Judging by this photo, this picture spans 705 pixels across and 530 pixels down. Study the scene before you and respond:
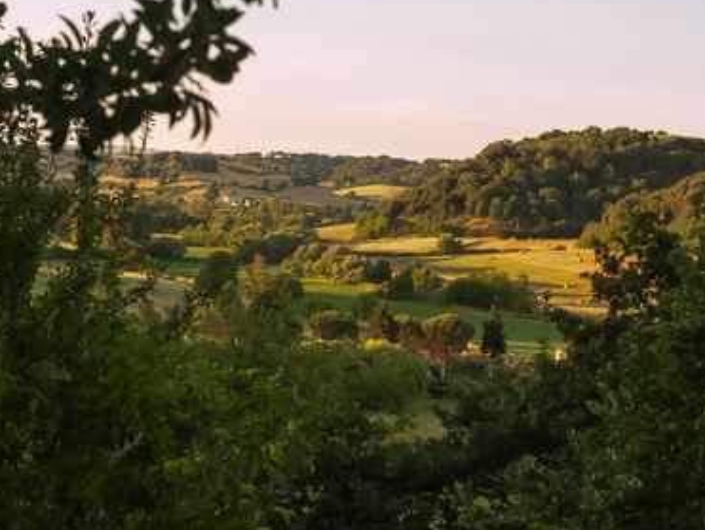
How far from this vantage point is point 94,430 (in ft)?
25.9

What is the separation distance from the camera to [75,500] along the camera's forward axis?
26.1 feet

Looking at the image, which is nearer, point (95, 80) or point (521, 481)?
point (95, 80)

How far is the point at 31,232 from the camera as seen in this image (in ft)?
27.2

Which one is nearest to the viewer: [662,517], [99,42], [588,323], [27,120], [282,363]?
[99,42]

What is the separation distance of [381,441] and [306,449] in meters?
15.1

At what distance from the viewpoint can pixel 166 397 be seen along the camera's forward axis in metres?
8.40

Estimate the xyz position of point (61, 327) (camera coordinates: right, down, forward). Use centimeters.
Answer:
(-205, 44, 806)

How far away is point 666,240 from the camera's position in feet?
88.2

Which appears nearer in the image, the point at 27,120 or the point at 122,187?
the point at 27,120

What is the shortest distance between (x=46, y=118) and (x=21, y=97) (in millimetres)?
80

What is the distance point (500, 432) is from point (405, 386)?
17.1m

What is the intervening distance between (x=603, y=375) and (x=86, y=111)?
1955 cm

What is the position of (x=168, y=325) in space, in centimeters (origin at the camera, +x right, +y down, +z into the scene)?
(-161, 53, 999)

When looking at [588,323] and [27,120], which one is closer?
[27,120]

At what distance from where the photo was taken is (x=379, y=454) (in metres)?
25.4

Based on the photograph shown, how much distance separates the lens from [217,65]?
2.57 m

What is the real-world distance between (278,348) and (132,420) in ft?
88.4

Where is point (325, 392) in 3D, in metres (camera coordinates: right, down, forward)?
(-0.59, 2.85, 25.48)

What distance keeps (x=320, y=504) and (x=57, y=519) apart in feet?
49.0

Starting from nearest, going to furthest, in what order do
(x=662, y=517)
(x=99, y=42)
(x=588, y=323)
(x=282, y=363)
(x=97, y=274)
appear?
(x=99, y=42) < (x=97, y=274) < (x=662, y=517) < (x=588, y=323) < (x=282, y=363)

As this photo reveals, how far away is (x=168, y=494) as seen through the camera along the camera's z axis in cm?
863

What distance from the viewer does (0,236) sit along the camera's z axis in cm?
825
